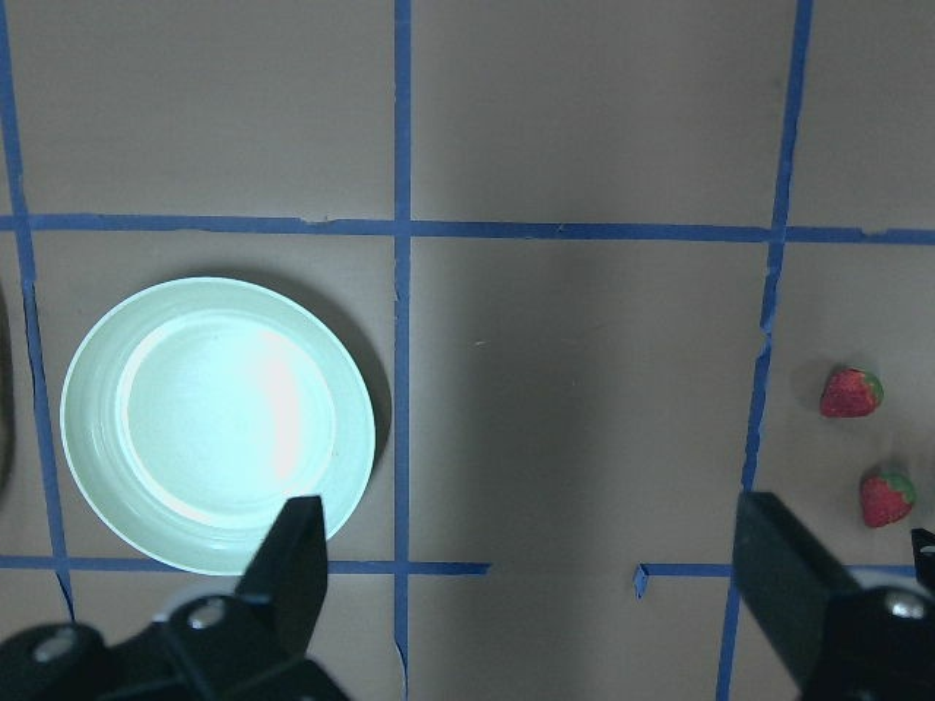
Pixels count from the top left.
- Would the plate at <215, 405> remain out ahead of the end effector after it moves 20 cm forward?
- Yes
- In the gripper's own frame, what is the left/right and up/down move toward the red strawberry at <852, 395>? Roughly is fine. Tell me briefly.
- Shift 22 cm to the right and 5 cm down.
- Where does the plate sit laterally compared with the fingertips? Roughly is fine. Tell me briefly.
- That's 19 cm to the left.
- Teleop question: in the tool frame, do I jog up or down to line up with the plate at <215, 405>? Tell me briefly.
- Shift down.
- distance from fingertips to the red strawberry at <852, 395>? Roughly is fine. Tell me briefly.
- About 35 cm straight-line.
